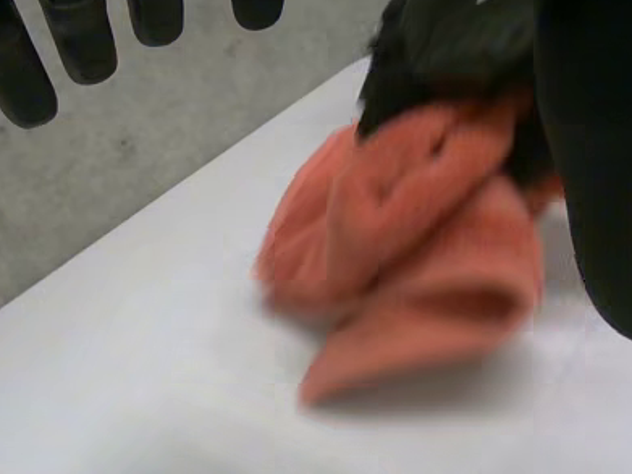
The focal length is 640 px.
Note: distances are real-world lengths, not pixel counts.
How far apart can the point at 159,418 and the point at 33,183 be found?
381mm

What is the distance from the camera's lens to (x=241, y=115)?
2.781ft

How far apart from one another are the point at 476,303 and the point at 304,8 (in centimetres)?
72.9

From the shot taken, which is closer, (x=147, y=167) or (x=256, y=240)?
(x=256, y=240)

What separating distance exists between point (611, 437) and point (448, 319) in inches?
3.16

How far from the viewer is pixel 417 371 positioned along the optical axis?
1.109 feet

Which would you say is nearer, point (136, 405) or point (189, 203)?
point (136, 405)

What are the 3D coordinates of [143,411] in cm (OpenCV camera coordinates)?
(-10.9, 11.0, 39.0)

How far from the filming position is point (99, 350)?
0.479 m

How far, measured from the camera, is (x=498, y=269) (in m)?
0.270

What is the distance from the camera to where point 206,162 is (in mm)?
812

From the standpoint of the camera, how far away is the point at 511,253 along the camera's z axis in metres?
0.274

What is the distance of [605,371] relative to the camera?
295 mm

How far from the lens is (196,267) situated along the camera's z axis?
545 millimetres

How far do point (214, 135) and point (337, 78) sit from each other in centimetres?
21.9

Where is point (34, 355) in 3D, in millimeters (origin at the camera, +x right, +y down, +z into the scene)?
(-235, 99, 512)

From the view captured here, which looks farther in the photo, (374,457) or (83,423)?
(83,423)
